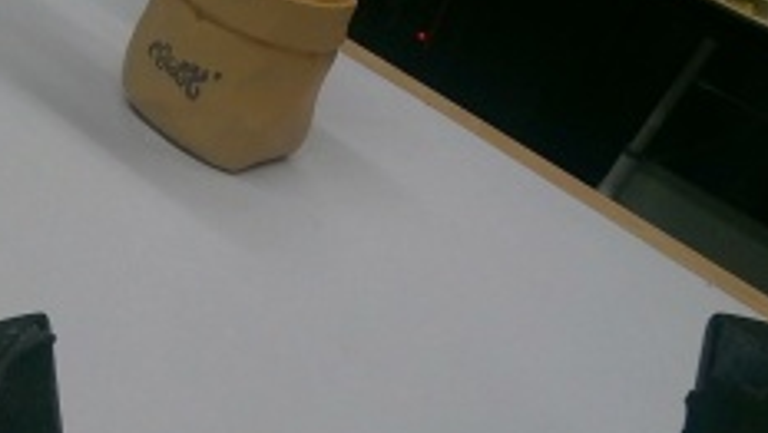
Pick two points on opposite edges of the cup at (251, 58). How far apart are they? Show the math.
Physical size ≈ 7.6 cm
Edges: (143, 15), (318, 86)
Apparent size = √((318 − 143)² + (86 − 15)²) = 189 px
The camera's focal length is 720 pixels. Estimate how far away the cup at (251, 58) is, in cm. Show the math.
Depth = focal length × physical size ÷ apparent size = 720 × 7.6 ÷ 189 = 29.0 cm
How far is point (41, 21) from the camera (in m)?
0.359
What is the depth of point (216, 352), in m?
0.217
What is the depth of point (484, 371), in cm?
25.8
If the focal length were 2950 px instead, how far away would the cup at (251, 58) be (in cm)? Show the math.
Depth = focal length × physical size ÷ apparent size = 2950 × 7.6 ÷ 189 = 118.6 cm
